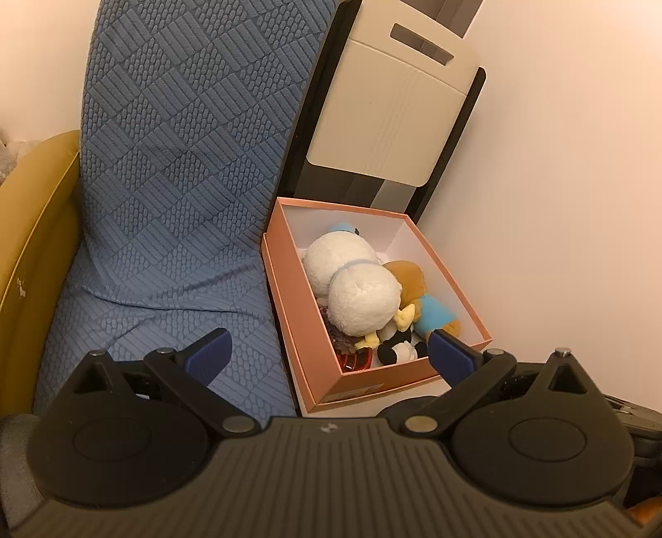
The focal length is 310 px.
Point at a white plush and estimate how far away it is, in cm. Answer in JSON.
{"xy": [364, 292], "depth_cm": 42.5}
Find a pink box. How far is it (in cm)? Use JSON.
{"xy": [311, 223], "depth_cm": 60.4}
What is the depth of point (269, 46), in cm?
37.5
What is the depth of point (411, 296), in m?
0.54
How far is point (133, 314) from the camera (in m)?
0.40
